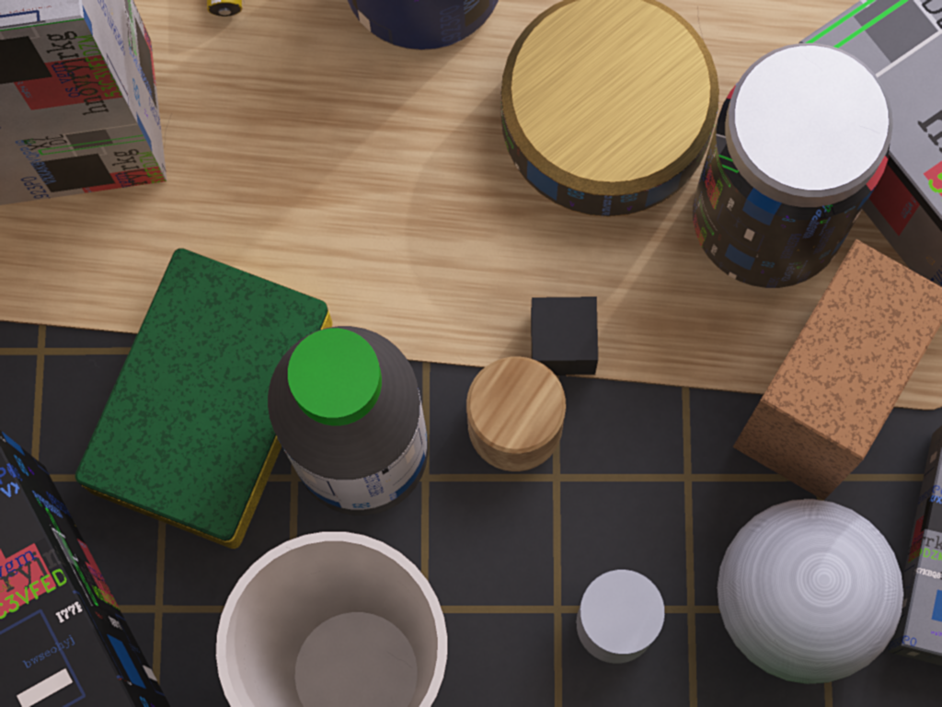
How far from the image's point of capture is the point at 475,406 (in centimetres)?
72.4

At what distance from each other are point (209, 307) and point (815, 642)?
0.259 meters

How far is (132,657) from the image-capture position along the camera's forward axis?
706 mm

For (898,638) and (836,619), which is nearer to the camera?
(836,619)

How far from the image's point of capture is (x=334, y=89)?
794mm

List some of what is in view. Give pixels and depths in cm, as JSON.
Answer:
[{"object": "ball", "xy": [809, 591], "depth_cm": 67.9}, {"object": "jar", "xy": [791, 164], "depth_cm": 66.5}]

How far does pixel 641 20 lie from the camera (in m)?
0.762

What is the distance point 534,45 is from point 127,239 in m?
0.180

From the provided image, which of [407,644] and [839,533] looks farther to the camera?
[407,644]

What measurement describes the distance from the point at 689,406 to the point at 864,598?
11.7 cm

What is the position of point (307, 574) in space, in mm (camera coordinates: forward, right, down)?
(673, -56, 76)

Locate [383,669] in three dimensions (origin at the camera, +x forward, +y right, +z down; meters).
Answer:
(0.736, -0.033, 0.119)

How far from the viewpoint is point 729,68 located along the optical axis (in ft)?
2.605

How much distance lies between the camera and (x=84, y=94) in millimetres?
688

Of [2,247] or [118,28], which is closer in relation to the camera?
[118,28]

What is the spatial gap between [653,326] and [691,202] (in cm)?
5.4

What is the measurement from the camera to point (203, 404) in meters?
0.736

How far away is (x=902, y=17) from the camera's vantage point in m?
0.731
